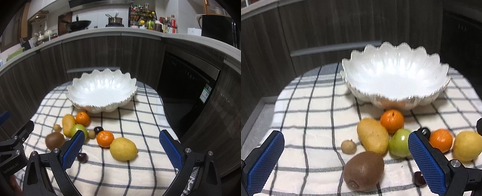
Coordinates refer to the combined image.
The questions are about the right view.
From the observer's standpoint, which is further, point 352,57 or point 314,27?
point 314,27

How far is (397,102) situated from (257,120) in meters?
1.141

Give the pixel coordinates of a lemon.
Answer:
(467, 146)

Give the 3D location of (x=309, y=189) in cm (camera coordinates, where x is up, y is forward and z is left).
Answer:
(-15.0, 20.0, 7.9)

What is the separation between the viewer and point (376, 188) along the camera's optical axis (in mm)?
203

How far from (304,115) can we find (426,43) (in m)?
0.882

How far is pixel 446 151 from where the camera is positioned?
0.240 metres

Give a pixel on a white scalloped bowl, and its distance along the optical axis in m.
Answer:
(394, 76), 0.444 m

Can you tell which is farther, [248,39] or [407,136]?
[248,39]

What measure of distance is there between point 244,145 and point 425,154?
3.761 ft

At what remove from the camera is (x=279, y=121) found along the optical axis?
1.065ft

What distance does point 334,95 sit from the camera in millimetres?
397

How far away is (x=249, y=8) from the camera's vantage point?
613 mm

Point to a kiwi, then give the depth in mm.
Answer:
[363,171], 182 mm

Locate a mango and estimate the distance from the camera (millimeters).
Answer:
(372, 135), 254 millimeters

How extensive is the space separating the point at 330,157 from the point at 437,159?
21.4 centimetres

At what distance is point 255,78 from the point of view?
3.144 feet

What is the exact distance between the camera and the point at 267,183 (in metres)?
0.198

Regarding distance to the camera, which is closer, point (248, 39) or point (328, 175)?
point (328, 175)

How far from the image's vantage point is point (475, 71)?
0.569m

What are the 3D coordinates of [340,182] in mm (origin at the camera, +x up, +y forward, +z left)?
(-136, 212, 31)

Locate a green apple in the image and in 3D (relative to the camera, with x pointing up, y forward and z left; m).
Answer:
(399,142), at (-0.071, 0.226, -0.061)
